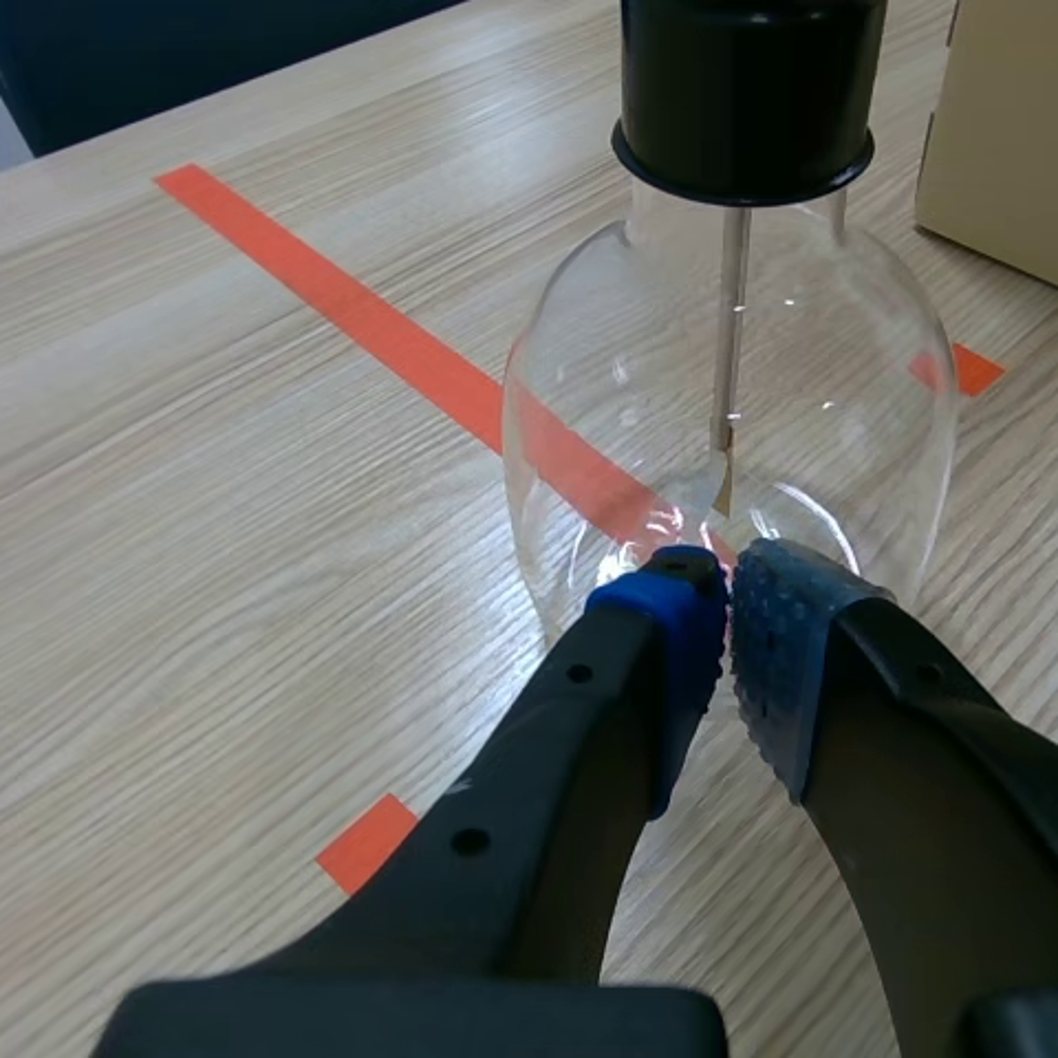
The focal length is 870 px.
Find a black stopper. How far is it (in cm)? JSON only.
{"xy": [741, 87], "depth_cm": 11.3}
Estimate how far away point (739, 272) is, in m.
0.131
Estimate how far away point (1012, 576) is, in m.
0.221
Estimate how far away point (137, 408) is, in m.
0.275
